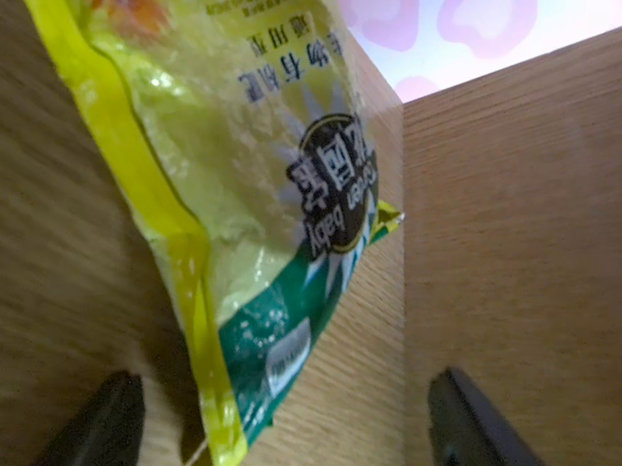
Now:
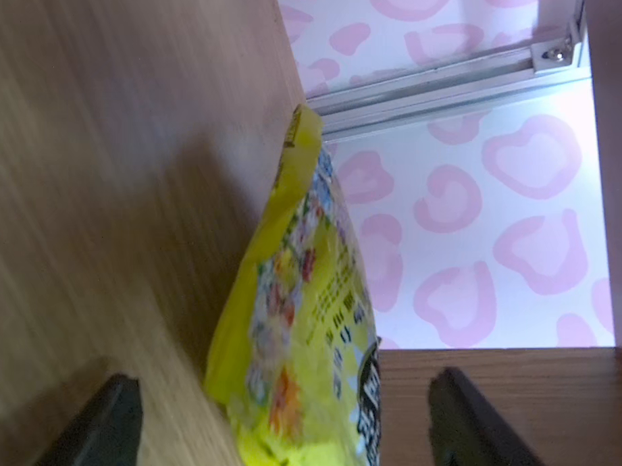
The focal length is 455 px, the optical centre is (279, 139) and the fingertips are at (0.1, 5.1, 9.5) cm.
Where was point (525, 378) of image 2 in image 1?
[578, 78]
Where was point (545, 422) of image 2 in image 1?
[605, 122]
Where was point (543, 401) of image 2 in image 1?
[603, 98]
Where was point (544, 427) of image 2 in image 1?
[604, 128]
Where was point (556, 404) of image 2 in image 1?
[620, 97]
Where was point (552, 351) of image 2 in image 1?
[612, 35]
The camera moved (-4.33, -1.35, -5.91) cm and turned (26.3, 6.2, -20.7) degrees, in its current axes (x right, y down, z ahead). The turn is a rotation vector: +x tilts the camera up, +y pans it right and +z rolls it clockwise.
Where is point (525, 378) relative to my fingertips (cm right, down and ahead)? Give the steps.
Match in image 1: (578, 78)
Lens distortion: small
Without the rotation = (578, 78) rotated by (-26.3, -6.2, 20.7) degrees = (501, 394)
Parallax in x = 501 − 525 = -24 px
Pixels from centre = 501 − 279 = 222 px
Depth = (focal length × move right − pixels from centre × move ahead) / parallax = (455 × (-4.33) − 222 × (-5.91)) / (-24) = (-1970.15 − (-1312.02)) / (-24) = -658.13 / (-24) = 27.4 cm
Right of the camera ≈ 14.8 cm
Down from the camera ≈ 13.5 cm
Offset = (right, down, depth) − fingertips = (14.8, 13.5, 27.4) − (0.1, 5.1, 9.5) = (14.7, 8.4, 17.9) cm
Between the fingers? no
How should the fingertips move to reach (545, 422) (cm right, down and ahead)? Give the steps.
Match in image 1: (605, 122)
Lens distortion: small, but non-square pixels can throw off triangulation
Estimated depth ≈ 24.1 cm
Right of the camera ≈ 14.1 cm
Down from the camera ≈ 14.0 cm
Offset = (right, down, depth) − fingertips = (14.1, 14.0, 24.1) − (0.1, 5.1, 9.5) = (14.0, 8.9, 14.6) cm
Between the fingers? no
